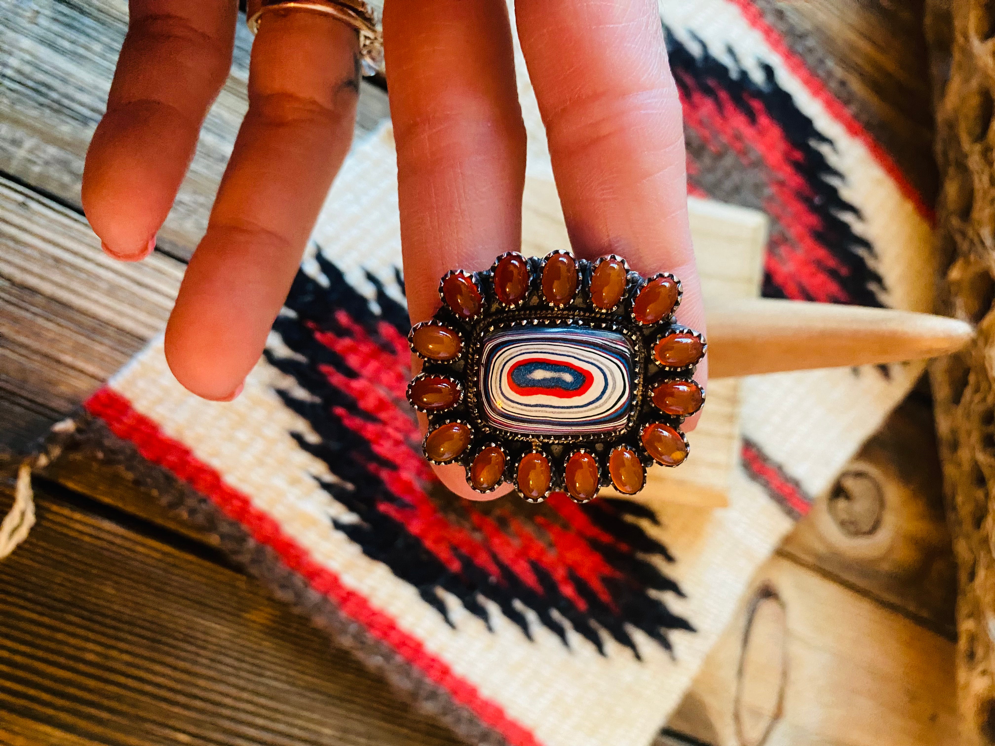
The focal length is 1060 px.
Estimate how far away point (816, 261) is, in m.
0.22
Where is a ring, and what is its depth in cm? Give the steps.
Location: (556, 376)
Opposite edges: (413, 379), (694, 373)
Size in the image = √((694 − 413)² + (379 − 373)²) = 281 px
Physical size ≈ 3.8 cm
Distance = focal length × physical size ÷ size in the image = 1060 × 3.8 ÷ 281 = 14.3 cm
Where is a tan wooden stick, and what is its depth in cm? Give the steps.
Location: (821, 336)
Opposite edges: (709, 336), (972, 334)
Size in the image = √((972 − 709)² + (336 − 334)²) = 263 px
Physical size ≈ 4.1 cm
Distance = focal length × physical size ÷ size in the image = 1060 × 4.1 ÷ 263 = 16.5 cm
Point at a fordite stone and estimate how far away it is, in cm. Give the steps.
Location: (556, 380)
Opposite edges: (479, 378), (632, 384)
Size in the image = √((632 − 479)² + (384 − 378)²) = 153 px
Physical size ≈ 2.0 cm
Distance = focal length × physical size ÷ size in the image = 1060 × 2.0 ÷ 153 = 13.9 cm
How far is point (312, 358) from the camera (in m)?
0.20
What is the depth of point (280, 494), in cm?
18.8
